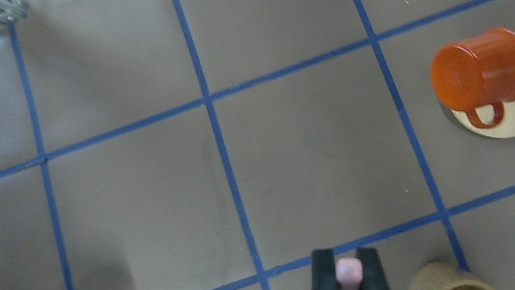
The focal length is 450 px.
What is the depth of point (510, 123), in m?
0.557
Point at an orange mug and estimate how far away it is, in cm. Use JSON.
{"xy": [481, 71], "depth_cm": 40.4}
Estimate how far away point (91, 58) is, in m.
0.635
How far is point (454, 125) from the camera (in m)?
0.572
